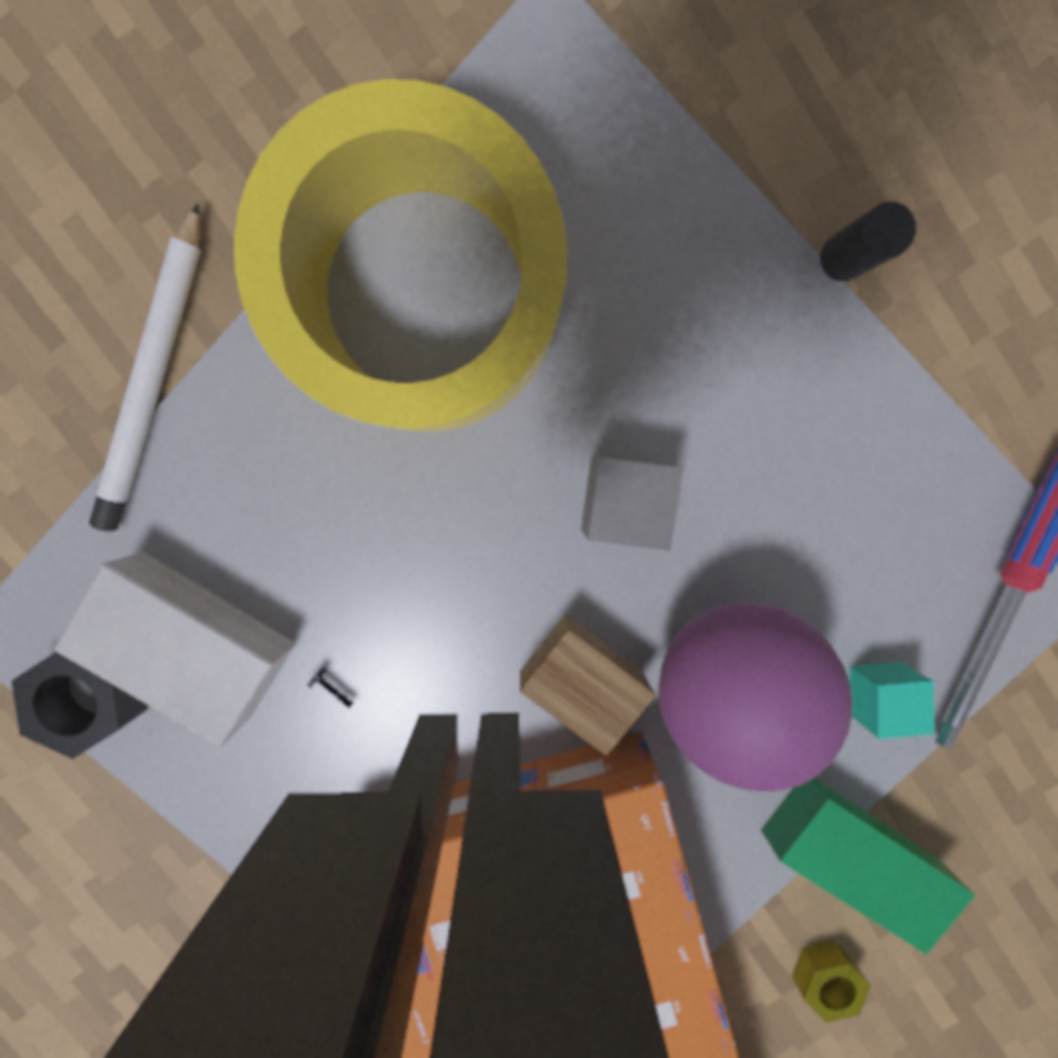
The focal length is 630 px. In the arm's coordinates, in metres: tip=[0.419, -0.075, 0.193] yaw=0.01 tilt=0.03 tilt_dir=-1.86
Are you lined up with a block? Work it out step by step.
Block: at (584, 684)
Spot straight below the gripper: (497, 589)
Error right in the picture ≈ 0.035 m
Error up in the picture ≈ -0.031 m
Picture right, in the arm's axes = (cos(yaw), sin(yaw)) = (cos(0.01), sin(0.01)) = (1.000, 0.010)
Picture up, in the arm's axes = (-sin(yaw), cos(yaw)) = (-0.010, 1.000)
Move = error right × picture right + error up × picture up = 0.035 × (1.000, 0.010) + (-0.031) × (-0.010, 1.000) = (0.035, -0.031) m
New position = tip + move = (0.419, -0.075) + (0.035, -0.031) = (0.454, -0.106) m
Distance to move = √(0.035² + (-0.031)²) = 0.047 m
Lined up (within 0.02 m)? 0.047 ≥ 0.02, so no
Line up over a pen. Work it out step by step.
Pen: at (146, 375)
Spot straight below the gripper: (497, 589)
Error right in the picture ≈ -0.131 m
Error up in the picture ≈ 0.085 m
Picture right, in the arm's axes = (cos(yaw), sin(yaw)) = (cos(0.01), sin(0.01)) = (1.000, 0.010)
Picture up, in the arm's axes = (-sin(yaw), cos(yaw)) = (-0.010, 1.000)
Move = error right × picture right + error up × picture up = -0.131 × (1.000, 0.010) + 0.085 × (-0.010, 1.000) = (-0.132, 0.084) m
New position = tip + move = (0.419, -0.075) + (-0.132, 0.084) = (0.287, 0.009) m
Distance to move = √((-0.132)² + 0.084²) = 0.156 m
Lined up before moving (within 0.02 m)? 0.156 ≥ 0.02, so no
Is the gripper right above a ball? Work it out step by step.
Ball: at (754, 698)
Spot straight below the gripper: (497, 589)
Error right in the picture ≈ 0.085 m
Error up in the picture ≈ -0.021 m
Picture right, in the arm's axes = (cos(yaw), sin(yaw)) = (cos(0.01), sin(0.01)) = (1.000, 0.010)
Picture up, in the arm's axes = (-sin(yaw), cos(yaw)) = (-0.010, 1.000)
Move = error right × picture right + error up × picture up = 0.085 × (1.000, 0.010) + (-0.021) × (-0.010, 1.000) = (0.085, -0.020) m
New position = tip + move = (0.419, -0.075) + (0.085, -0.020) = (0.504, -0.095) m
Distance to move = √(0.085² + (-0.020)²) = 0.087 m
Lined up (within 0.02 m)? 0.087 ≥ 0.02, so no
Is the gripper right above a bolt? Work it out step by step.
Bolt: at (329, 688)
Spot straight below the gripper: (497, 589)
Error right in the picture ≈ -0.068 m
Error up in the picture ≈ -0.040 m
Picture right, in the arm's axes = (cos(yaw), sin(yaw)) = (cos(0.01), sin(0.01)) = (1.000, 0.010)
Picture up, in the arm's axes = (-sin(yaw), cos(yaw)) = (-0.010, 1.000)
Move = error right × picture right + error up × picture up = -0.068 × (1.000, 0.010) + (-0.040) × (-0.010, 1.000) = (-0.068, -0.041) m
New position = tip + move = (0.419, -0.075) + (-0.068, -0.041) = (0.351, -0.116) m
Distance to move = √((-0.068)² + (-0.041)²) = 0.079 m
Lined up (within 0.02 m)? 0.079 ≥ 0.02, so no
